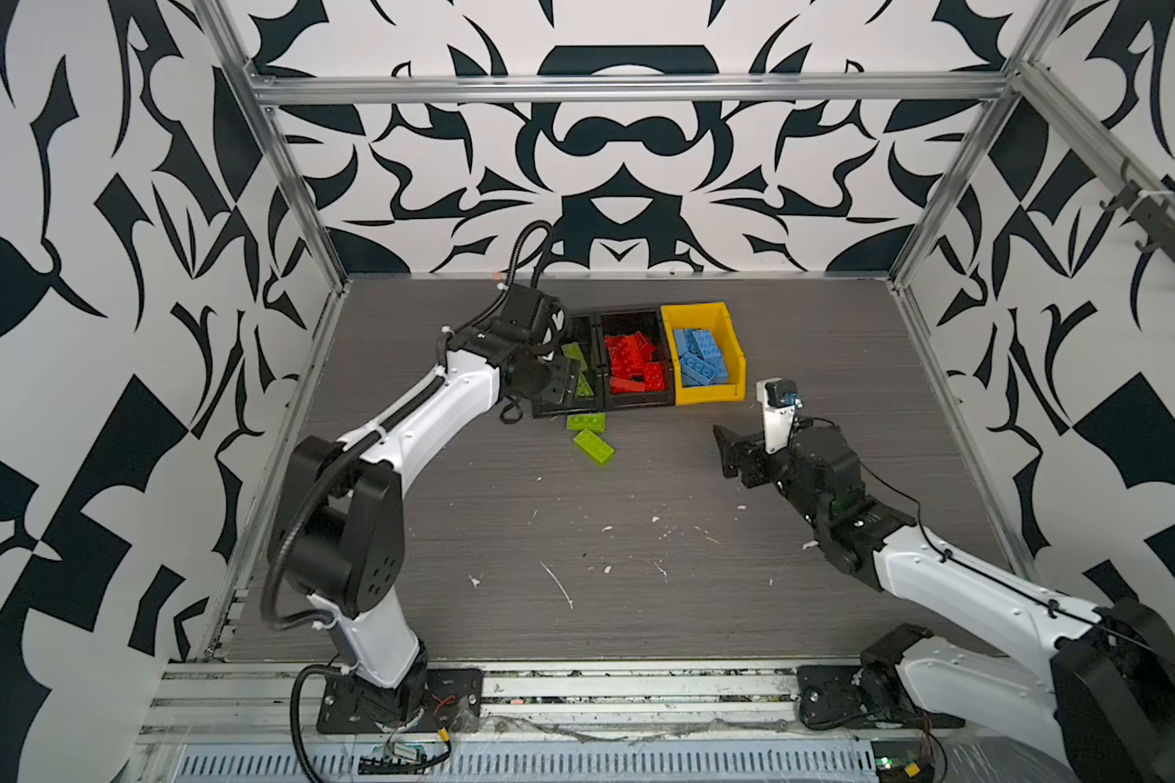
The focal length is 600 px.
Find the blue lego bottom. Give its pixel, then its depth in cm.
(704, 362), 105.1 cm
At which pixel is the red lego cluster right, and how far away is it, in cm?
(634, 367), 104.5 cm
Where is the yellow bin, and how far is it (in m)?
(713, 317), 1.107 m
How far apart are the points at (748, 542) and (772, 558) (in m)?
0.041
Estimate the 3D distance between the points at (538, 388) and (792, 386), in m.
0.323
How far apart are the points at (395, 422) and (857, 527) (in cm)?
49.0
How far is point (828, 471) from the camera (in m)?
0.644
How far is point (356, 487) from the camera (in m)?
0.460
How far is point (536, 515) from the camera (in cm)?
91.6
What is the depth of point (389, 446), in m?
0.500
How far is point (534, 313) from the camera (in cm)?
71.5
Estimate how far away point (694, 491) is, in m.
0.947
